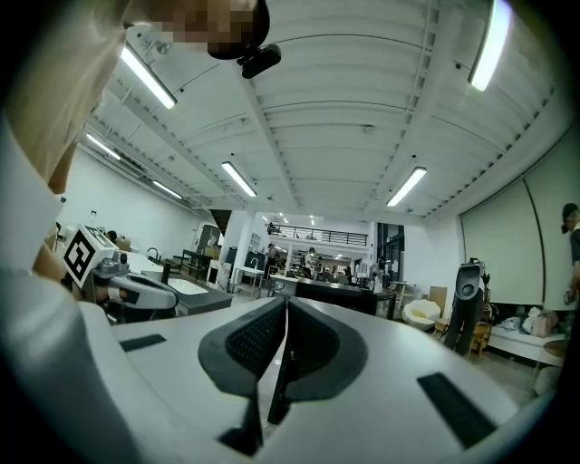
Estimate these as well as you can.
From the camera, how far is the spot at pixel (335, 197)? Tell me briefly.

Approximately 3.33 meters.

If you stretched a string from the spot at pixel (370, 154) straight to the spot at pixel (335, 197), how long would it be? Tell me briefly.

That's roughly 1.56 meters.

Which of the spot at pixel (264, 188) and the spot at pixel (370, 154) is at the greater distance from the camera? Tell me briefly.

The farther one is the spot at pixel (264, 188).

